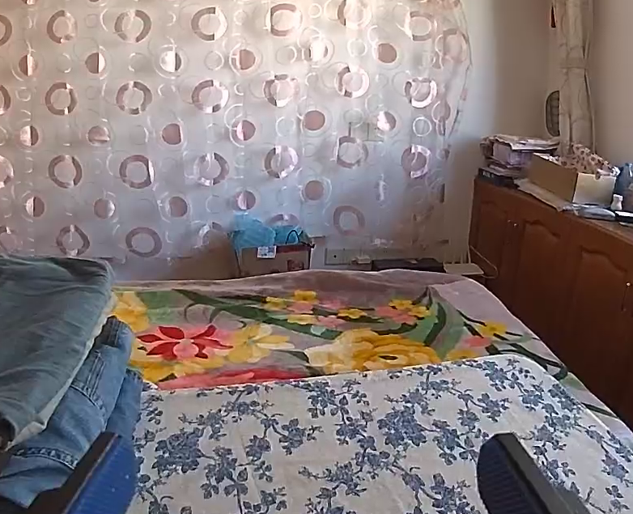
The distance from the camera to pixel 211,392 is 0.544 metres.
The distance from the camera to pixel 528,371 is 0.598 metres.
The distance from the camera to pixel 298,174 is 2.219 metres.
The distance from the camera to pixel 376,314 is 1.413 metres.
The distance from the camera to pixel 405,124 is 2.210 metres.
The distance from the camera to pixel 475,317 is 1.401 metres.
